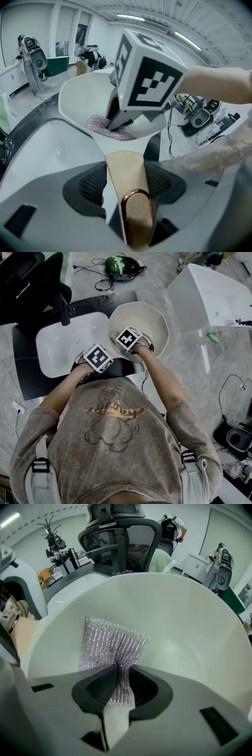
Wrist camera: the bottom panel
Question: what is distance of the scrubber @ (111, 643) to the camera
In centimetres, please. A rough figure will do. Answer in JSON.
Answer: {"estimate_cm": 11}

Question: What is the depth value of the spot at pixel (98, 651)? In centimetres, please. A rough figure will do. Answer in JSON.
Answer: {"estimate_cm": 11}

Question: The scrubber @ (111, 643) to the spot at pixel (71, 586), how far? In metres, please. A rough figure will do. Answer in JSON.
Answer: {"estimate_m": 0.42}

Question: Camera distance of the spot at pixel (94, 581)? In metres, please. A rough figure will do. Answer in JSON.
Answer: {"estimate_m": 0.29}

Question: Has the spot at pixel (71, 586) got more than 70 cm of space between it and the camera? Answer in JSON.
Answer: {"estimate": false}

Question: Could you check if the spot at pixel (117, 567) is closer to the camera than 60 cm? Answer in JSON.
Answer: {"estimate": true}

